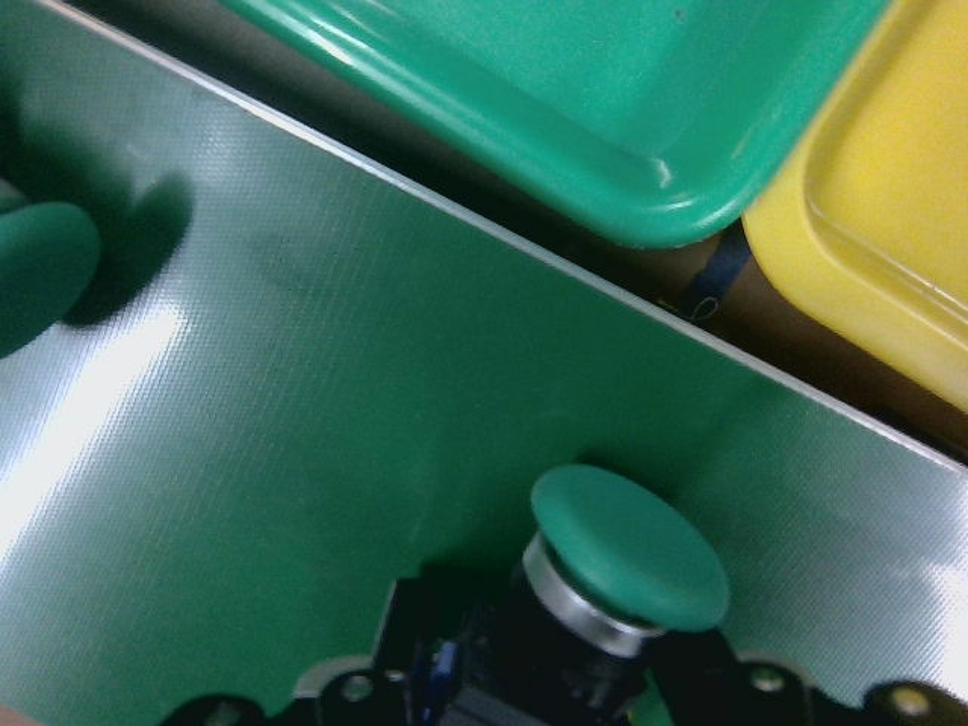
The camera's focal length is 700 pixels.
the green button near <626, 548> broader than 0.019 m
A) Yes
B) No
A

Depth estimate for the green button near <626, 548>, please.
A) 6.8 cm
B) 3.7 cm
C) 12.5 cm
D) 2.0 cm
C

